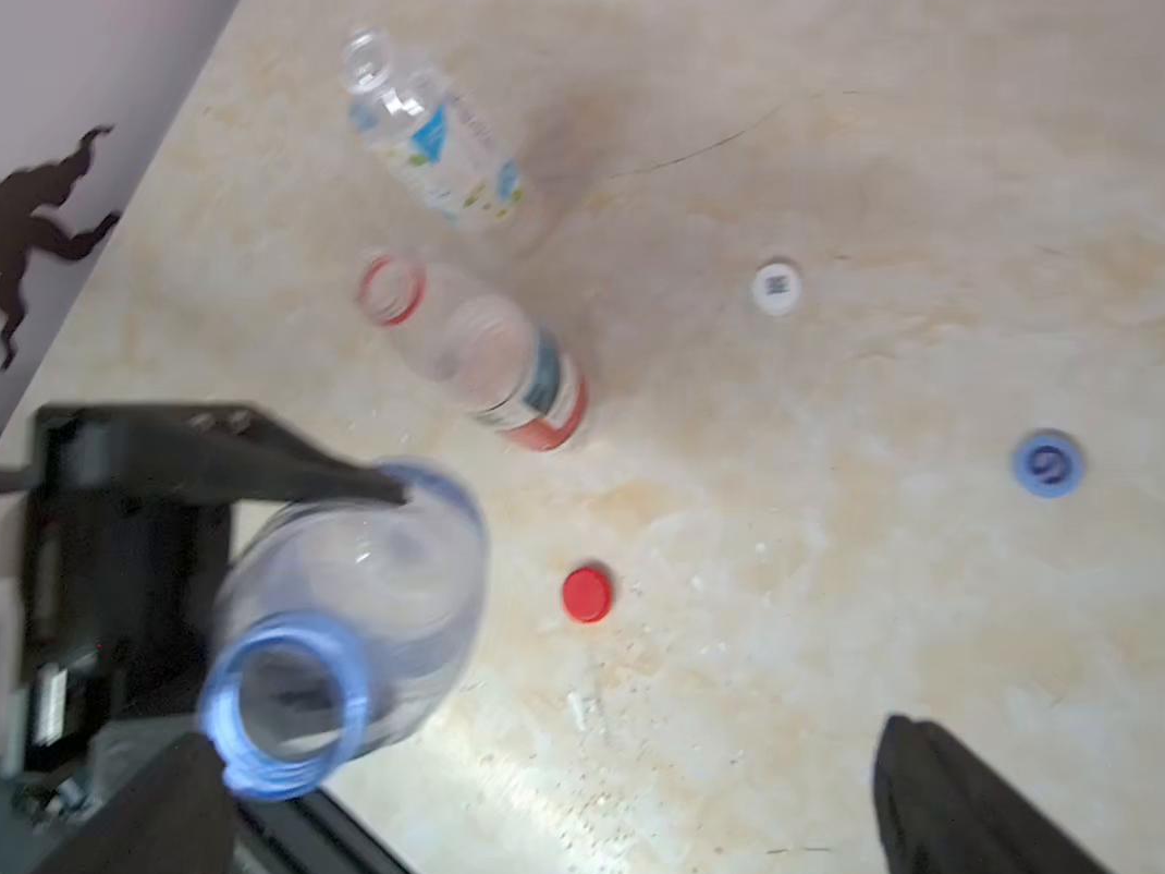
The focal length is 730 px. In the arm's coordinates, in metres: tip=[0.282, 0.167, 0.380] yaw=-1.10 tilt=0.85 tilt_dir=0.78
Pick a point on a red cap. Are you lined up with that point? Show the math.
Red cap: pixel (585, 590)
Going straight down, the gripper lands at: (766, 656)
Offset right in the picture ≈ -0.108 m
Offset up in the picture ≈ 0.033 m
Picture right, in the arm's axes = (cos(yaw), sin(yaw)) = (cos(-1.10), sin(-1.10)) = (0.454, -0.891)
Picture up, in the arm's axes = (-sin(yaw), cos(yaw)) = (0.891, 0.454)
Move = offset right × picture right + offset up × picture up = -0.108 × (0.454, -0.891) + 0.033 × (0.891, 0.454) = (-0.020, 0.111) m
Goal = tip + move = (0.282, 0.167) + (-0.020, 0.111) = (0.262, 0.278) m
Distance to move = √((-0.020)² + 0.111²) = 0.113 m
Lined up (within 0.02 m)? 0.113 ≥ 0.02, so no
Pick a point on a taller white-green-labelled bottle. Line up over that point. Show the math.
Taller white-green-labelled bottle: pixel (411, 113)
Going straight down, the gripper lands at: (766, 656)
Offset right in the picture ≈ -0.153 m
Offset up in the picture ≈ 0.256 m
Picture right, in the arm's axes = (cos(yaw), sin(yaw)) = (cos(-1.10), sin(-1.10)) = (0.454, -0.891)
Picture up, in the arm's axes = (-sin(yaw), cos(yaw)) = (0.891, 0.454)
Move = offset right × picture right + offset up × picture up = -0.153 × (0.454, -0.891) + 0.256 × (0.891, 0.454) = (0.159, 0.253) m
Goal = tip + move = (0.282, 0.167) + (0.159, 0.253) = (0.441, 0.420) m
Distance to move = √(0.159² + 0.253²) = 0.299 m
Already lined up (within 0.02 m)? 0.299 ≥ 0.02, so no
